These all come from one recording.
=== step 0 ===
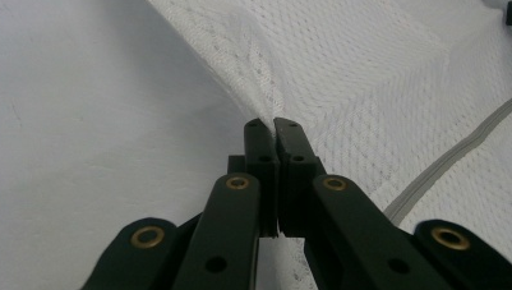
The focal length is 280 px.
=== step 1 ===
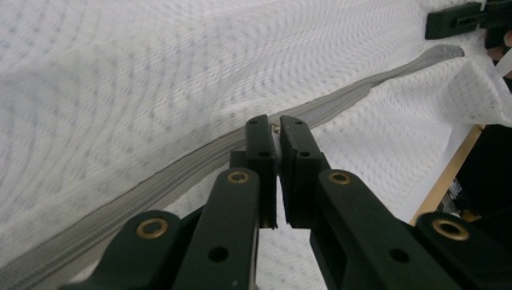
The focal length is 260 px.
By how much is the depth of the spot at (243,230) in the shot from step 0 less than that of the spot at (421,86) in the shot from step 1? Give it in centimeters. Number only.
16
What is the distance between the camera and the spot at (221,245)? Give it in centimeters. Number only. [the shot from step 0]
5
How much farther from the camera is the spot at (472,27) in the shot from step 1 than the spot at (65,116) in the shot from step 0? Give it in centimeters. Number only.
12
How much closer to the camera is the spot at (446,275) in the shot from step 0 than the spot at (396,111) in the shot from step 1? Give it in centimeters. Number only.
16
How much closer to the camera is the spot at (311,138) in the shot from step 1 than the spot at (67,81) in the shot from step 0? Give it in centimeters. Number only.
2
